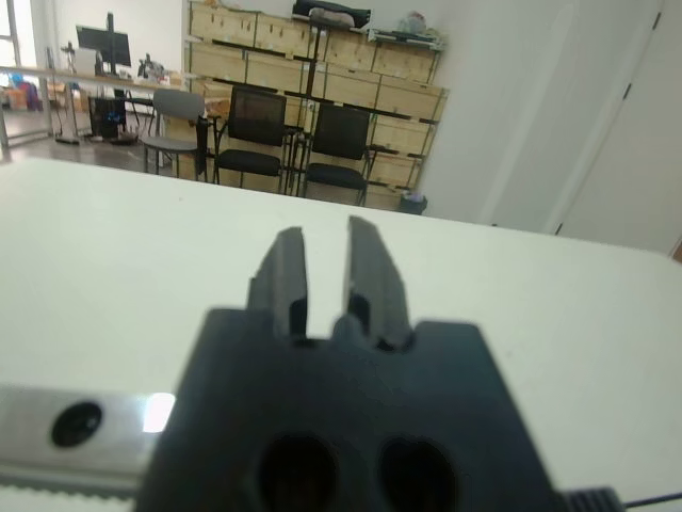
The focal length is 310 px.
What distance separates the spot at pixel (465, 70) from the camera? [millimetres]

Depth: 1966mm.

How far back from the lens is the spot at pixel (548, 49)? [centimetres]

Close to 176.6cm.

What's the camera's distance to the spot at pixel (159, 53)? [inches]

About 115.4in.

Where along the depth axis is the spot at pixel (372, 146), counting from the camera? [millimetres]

Roughly 2369mm from the viewpoint.

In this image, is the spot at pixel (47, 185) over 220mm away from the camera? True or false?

True

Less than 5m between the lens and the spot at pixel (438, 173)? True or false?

True

